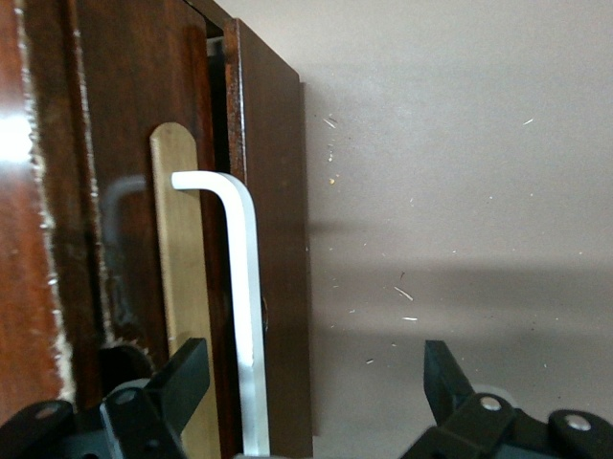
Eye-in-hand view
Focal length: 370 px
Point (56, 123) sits 11cm from the camera.
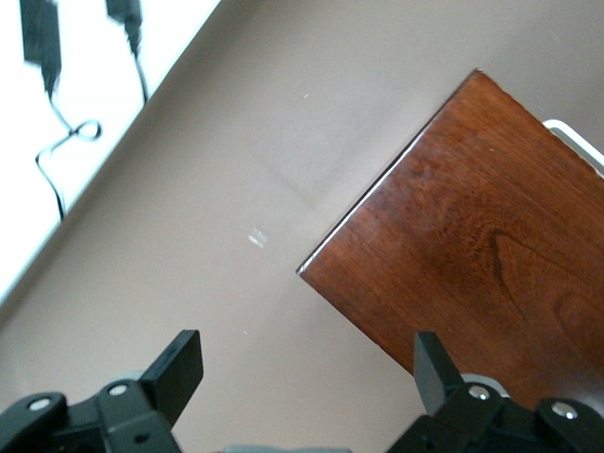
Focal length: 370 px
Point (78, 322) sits 66cm from the camera.
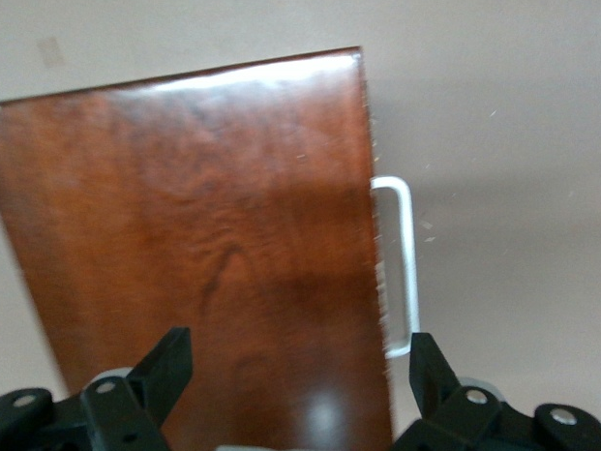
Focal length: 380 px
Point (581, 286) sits 49cm from the camera.
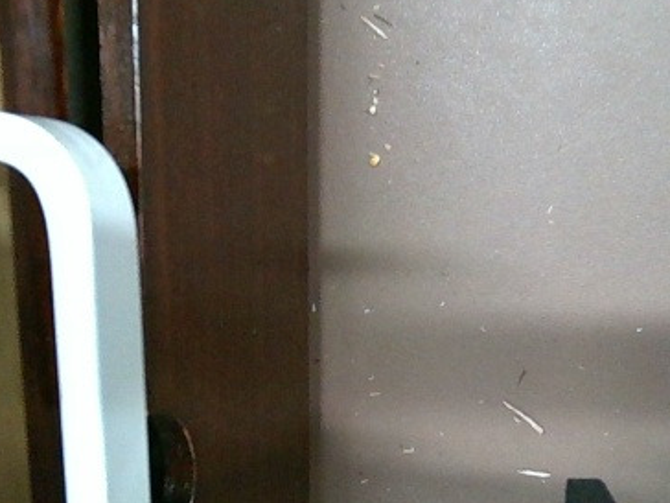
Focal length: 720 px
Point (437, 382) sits 25cm from the camera.
